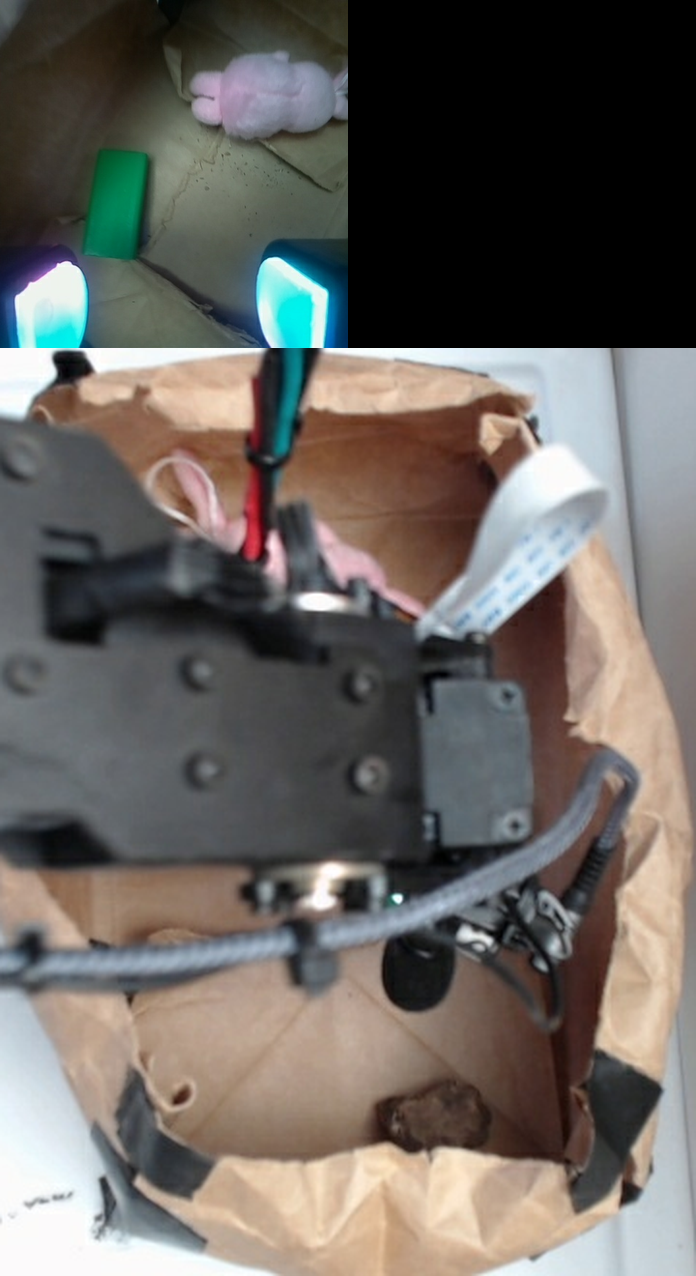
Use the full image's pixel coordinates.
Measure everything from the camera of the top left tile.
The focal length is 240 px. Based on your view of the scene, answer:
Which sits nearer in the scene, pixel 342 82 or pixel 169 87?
pixel 342 82

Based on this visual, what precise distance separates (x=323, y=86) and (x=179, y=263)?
127 mm

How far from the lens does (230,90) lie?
0.123 m

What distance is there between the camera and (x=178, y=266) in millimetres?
148

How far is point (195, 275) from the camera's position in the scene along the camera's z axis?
146 mm

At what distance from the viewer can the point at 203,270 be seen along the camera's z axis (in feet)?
0.480

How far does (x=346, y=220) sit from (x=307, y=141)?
0.177ft

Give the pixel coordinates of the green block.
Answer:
(115, 203)

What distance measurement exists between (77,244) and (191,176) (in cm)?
8.9

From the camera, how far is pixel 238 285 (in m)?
0.143

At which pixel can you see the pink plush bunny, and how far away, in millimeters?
(273,95), 115 millimeters

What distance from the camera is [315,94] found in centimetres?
11.8

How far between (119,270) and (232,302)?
2.85 inches

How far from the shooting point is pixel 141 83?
17.1cm

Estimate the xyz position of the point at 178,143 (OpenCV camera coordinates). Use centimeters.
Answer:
(0.3, -2.1, 16.3)

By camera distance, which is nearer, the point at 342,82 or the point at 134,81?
the point at 342,82

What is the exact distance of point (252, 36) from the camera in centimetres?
15.3

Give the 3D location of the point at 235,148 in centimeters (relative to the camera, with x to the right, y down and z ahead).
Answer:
(4.0, -1.7, 15.9)

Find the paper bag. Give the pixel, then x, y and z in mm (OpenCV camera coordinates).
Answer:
(248, 211), at (47, 23, 150)
